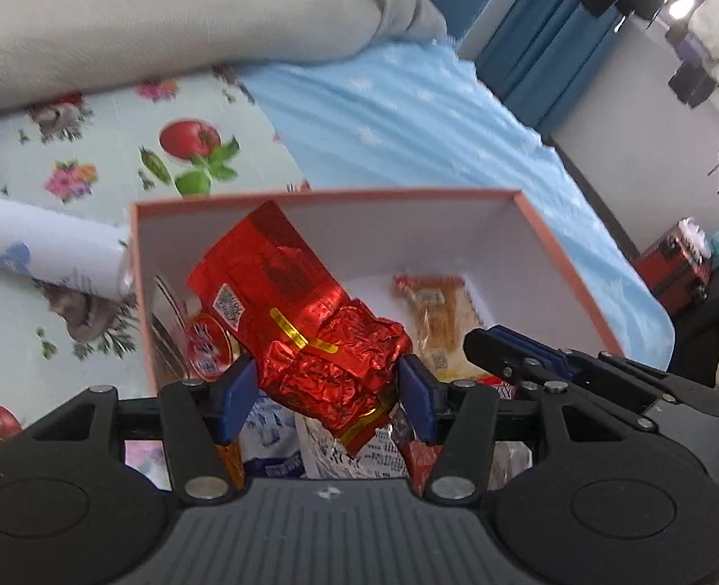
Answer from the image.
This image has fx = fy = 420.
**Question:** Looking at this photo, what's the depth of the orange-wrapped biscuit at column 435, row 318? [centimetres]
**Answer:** Around 39.0 cm.

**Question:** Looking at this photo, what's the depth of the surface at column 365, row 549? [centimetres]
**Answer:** Around 5.0 cm.

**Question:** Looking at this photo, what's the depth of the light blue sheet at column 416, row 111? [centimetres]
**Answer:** Around 60.5 cm.

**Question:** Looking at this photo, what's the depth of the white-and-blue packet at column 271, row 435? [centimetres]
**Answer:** Around 25.9 cm.

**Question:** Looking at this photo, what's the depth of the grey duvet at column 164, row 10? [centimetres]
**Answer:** Around 39.0 cm.

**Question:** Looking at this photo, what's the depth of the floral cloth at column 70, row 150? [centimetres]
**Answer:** Around 33.6 cm.

